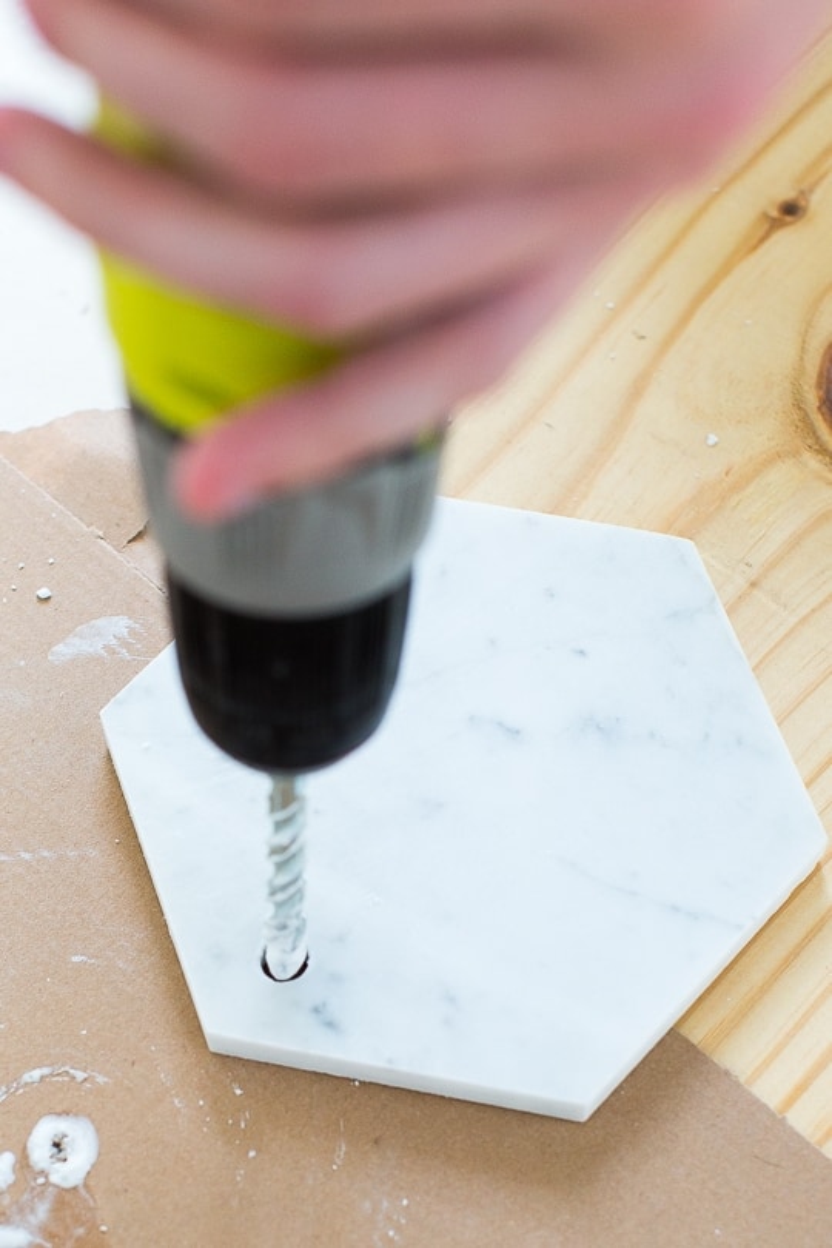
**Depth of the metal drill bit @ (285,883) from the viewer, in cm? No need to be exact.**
55cm.

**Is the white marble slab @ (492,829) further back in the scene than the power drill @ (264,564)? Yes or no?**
Yes.

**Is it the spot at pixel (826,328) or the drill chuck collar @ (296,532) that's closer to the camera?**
The drill chuck collar @ (296,532).

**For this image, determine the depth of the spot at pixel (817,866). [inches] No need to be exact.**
25in.

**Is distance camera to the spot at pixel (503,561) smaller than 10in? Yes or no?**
No.

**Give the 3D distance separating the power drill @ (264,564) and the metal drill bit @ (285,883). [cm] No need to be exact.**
17cm.

